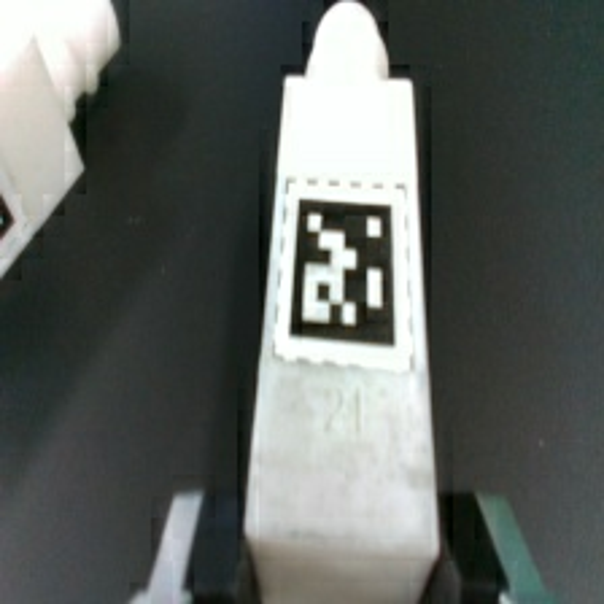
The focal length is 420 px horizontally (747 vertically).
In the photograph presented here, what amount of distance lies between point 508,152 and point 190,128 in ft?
0.35

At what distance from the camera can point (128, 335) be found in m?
0.12

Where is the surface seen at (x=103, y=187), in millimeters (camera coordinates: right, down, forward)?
(-66, -20, 140)

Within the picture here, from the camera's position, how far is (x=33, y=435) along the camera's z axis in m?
0.11

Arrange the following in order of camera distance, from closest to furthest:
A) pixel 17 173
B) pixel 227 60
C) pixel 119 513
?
1. pixel 119 513
2. pixel 17 173
3. pixel 227 60

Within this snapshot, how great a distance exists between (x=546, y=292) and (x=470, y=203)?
2.5 cm

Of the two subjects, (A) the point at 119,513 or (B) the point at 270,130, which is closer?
(A) the point at 119,513

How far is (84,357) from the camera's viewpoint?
119mm

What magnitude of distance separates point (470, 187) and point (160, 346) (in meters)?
0.10

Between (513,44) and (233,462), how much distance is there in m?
0.13

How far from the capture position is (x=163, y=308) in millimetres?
123

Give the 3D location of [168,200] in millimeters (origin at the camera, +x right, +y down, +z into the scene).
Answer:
(-44, -17, 137)

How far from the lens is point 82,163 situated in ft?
0.46

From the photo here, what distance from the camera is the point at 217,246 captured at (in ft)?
0.42

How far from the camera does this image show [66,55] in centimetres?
13.4

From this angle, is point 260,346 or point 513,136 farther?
point 513,136

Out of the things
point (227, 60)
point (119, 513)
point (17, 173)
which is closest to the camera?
point (119, 513)

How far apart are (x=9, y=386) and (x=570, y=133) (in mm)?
174

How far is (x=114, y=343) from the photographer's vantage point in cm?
12.0

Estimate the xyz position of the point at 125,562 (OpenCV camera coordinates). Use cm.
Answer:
(-4.2, 3.5, 10.0)

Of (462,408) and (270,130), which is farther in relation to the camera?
(270,130)

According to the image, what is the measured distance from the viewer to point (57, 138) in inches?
5.19
